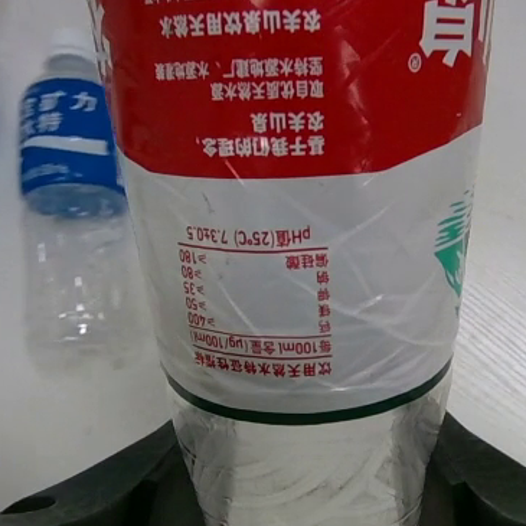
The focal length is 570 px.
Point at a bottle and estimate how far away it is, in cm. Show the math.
Position in the image: (81, 317)
Edge pixels: (62, 29), (82, 360)
Apparent size = sqrt((82 - 62)**2 + (360 - 29)**2) = 332 px
Actual size ~ 21.1 cm
Distance from the camera = focal length * actual size / apparent size = 570 * 21.1 / 332 = 36.2 cm
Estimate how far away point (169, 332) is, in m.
0.088
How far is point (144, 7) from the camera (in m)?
0.067
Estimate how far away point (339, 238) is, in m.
0.075
